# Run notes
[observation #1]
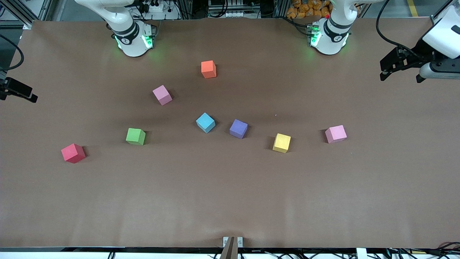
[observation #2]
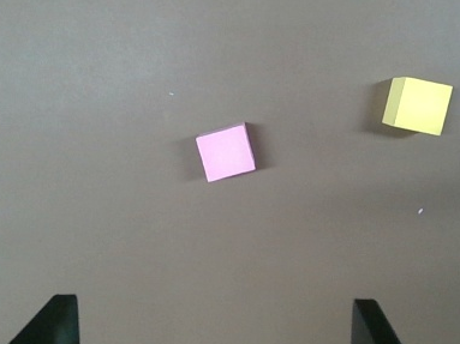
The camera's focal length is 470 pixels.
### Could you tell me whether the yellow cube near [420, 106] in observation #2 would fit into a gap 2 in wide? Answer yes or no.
No.

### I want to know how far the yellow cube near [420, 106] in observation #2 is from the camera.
22.7 in.

